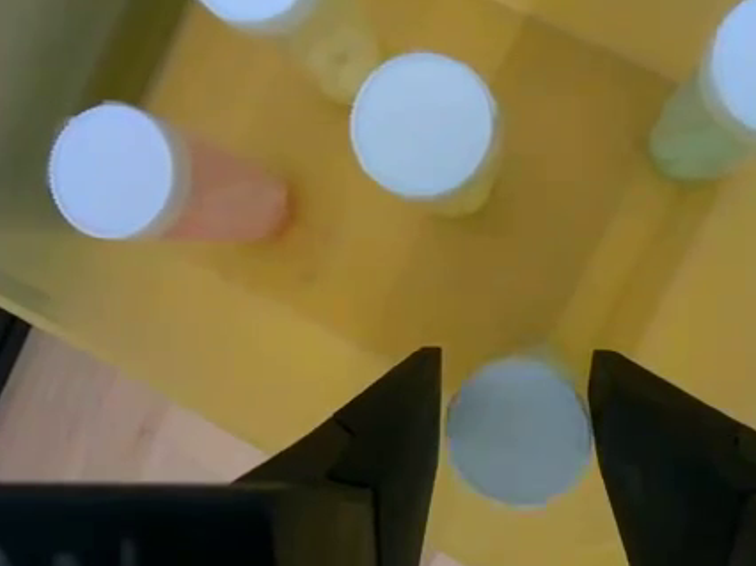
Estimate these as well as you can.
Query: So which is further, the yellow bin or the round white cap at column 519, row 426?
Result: the yellow bin
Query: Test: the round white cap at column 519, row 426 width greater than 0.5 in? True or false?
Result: true
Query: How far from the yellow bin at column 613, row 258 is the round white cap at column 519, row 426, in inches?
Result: approximately 3.0 in
